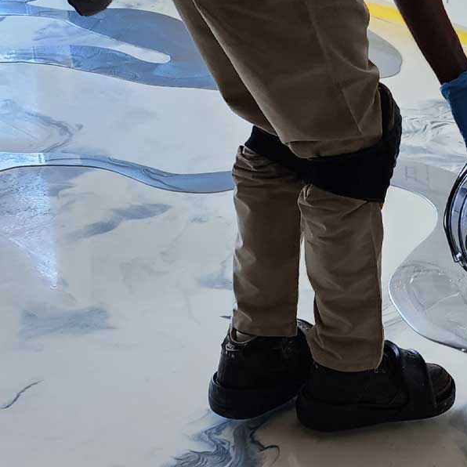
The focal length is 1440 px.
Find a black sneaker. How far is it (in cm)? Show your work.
Location: (375, 392)
Edges: (297, 405), (454, 381)
Size in pixels = √((454 − 297)² + (405 − 381)²) = 159 px
Real size ≈ 27.6 cm
Depth = focal length × real size / size in pixels = 1440 × 27.6 / 159 = 250.0 cm
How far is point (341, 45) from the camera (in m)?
2.17
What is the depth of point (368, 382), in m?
2.49
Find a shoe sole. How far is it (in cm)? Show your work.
Location: (353, 418)
Edges: (297, 417), (454, 403)
Size in pixels = √((454 − 297)² + (417 − 403)²) = 158 px
Real size ≈ 27.3 cm
Depth = focal length × real size / size in pixels = 1440 × 27.3 / 158 = 248.8 cm
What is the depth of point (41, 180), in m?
3.41
